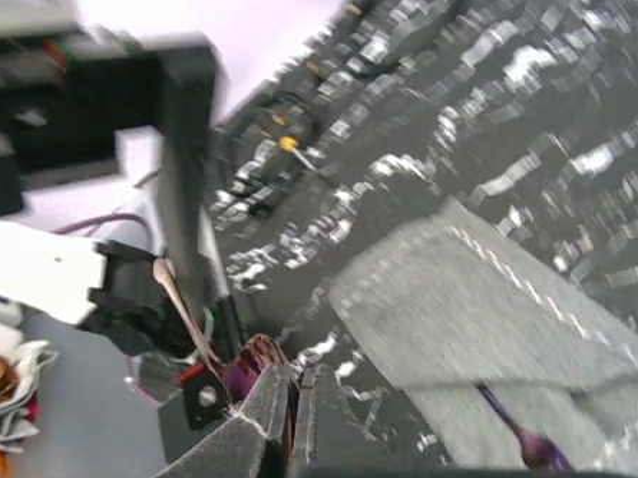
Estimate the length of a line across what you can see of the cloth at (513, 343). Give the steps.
Actual size: about 14.5 cm
Edge pixels: (441, 440), (562, 278)
Size in the image = sqrt((562 - 441)^2 + (440 - 278)^2) = 202 px
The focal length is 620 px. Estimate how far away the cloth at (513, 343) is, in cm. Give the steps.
Distance = focal length * actual size / size in the image = 620 * 14.5 / 202 = 44.5 cm
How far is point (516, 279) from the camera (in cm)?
46.8
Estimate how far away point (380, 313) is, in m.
0.49
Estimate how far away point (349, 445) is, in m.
0.09
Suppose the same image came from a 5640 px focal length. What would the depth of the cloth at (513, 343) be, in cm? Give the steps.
Distance = focal length * actual size / size in the image = 5640 * 14.5 / 202 = 404.9 cm
